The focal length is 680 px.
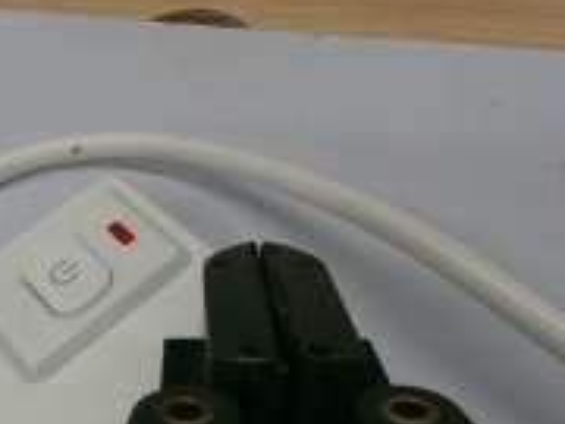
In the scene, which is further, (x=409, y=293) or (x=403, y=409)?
(x=409, y=293)

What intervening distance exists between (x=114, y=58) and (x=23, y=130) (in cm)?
3.9

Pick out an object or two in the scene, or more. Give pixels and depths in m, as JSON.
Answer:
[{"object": "small red indicator light", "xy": [123, 233], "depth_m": 0.133}]

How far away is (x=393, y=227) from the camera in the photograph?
0.135 metres

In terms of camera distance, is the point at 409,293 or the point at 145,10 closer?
the point at 409,293

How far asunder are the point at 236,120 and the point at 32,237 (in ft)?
0.243

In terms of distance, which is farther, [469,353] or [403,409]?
[469,353]

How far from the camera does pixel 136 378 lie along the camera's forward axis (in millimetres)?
111

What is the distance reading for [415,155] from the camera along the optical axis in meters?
0.179

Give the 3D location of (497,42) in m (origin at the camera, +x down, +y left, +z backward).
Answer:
(-0.056, -0.070, -0.241)

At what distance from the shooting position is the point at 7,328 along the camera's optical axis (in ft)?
0.394

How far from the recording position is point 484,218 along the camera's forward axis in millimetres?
165

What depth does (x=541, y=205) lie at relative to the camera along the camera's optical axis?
0.166 metres

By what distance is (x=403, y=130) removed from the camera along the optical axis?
185 mm

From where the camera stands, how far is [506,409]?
134 millimetres

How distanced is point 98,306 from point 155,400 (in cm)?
5.4

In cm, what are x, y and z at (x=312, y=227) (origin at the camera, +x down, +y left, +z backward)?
(0.4, -0.7, -16.6)

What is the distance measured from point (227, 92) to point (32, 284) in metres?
0.094
